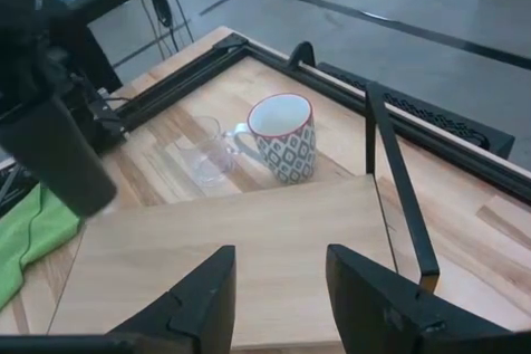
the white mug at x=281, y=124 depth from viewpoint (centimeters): 46.4
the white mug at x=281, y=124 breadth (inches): 4.2
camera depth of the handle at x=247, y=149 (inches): 20.6
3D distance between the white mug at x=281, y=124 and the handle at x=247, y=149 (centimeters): 7.8
